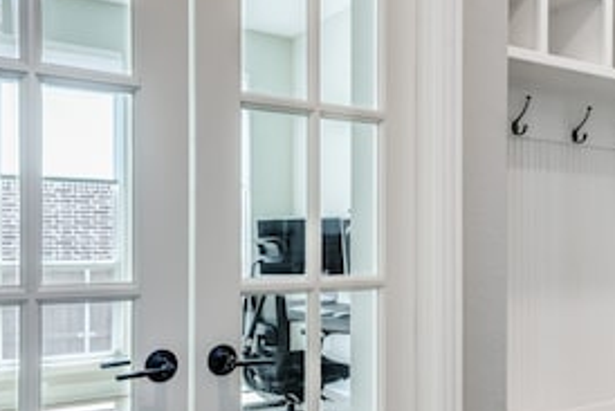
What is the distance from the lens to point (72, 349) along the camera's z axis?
4.25 ft

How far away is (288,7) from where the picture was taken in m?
1.56

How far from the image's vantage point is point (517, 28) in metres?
2.31

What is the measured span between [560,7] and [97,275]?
6.92 feet

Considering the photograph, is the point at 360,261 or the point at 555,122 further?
the point at 555,122

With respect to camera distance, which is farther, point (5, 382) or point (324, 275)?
point (324, 275)

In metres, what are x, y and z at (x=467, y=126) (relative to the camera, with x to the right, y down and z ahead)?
(0.44, -0.21, 1.70)

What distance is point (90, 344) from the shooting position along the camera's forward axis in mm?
1308

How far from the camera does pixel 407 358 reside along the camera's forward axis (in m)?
1.64

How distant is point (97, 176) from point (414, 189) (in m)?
0.79

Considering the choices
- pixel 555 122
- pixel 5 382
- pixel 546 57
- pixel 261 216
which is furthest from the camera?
pixel 555 122

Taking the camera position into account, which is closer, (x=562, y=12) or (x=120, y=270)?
(x=120, y=270)

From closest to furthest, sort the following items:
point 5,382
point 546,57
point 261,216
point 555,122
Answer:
point 5,382, point 261,216, point 546,57, point 555,122

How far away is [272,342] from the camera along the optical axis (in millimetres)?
1537

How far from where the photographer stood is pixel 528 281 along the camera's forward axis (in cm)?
252

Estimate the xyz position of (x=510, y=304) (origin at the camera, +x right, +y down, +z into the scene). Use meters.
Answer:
(0.82, 0.40, 2.48)

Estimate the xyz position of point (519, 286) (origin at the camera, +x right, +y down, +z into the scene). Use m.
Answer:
(0.86, 0.33, 2.50)

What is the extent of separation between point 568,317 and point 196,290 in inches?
73.0

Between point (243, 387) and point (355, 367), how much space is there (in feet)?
1.06

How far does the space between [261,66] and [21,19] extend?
51cm

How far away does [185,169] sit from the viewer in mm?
1397

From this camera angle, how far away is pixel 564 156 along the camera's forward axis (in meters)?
2.63

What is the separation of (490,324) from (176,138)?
0.97 meters
